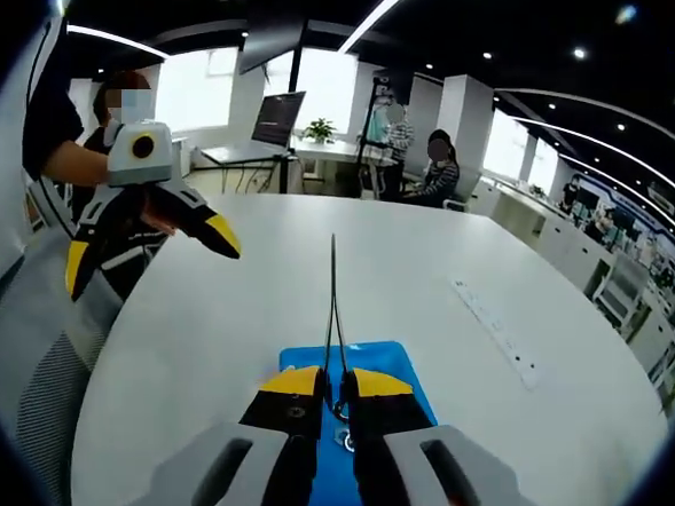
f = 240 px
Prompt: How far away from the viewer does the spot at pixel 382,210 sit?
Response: 77.1 centimetres.

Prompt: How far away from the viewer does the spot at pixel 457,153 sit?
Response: 360.5 centimetres.

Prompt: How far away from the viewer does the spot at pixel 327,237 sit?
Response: 53.4 centimetres.

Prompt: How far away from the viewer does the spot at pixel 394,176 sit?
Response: 240.8 centimetres.

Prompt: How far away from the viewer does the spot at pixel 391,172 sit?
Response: 237.7 centimetres.

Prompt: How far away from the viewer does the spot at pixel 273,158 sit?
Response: 76.3 centimetres.

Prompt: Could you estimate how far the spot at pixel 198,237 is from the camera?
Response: 20.3 centimetres.

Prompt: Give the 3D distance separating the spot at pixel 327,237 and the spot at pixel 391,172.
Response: 209.3 centimetres.

